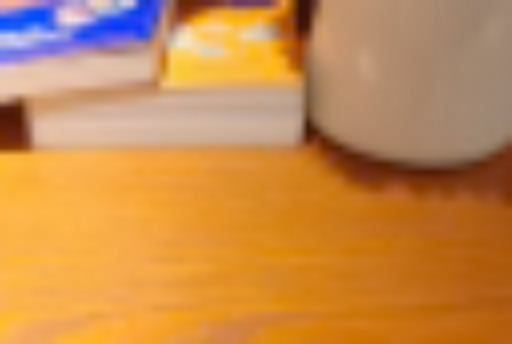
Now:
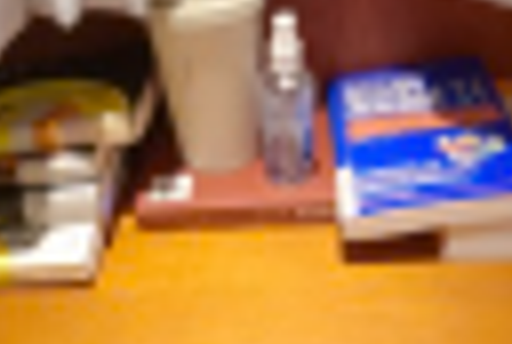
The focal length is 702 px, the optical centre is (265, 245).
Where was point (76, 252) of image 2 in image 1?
out of view
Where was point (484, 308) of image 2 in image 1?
[56, 202]
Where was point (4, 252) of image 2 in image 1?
out of view
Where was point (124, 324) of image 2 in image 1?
out of view
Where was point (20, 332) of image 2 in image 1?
out of view
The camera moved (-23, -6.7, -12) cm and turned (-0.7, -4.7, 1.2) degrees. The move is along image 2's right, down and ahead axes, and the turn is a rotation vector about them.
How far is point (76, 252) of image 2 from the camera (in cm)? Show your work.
Match in image 1: out of view, so can't triangulate
Depth by eye ≈ 51.0 cm
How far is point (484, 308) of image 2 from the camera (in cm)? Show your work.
Match in image 1: (56, 202)
Lens distortion: too large to triangulate
Depth by eye ≈ 47.1 cm
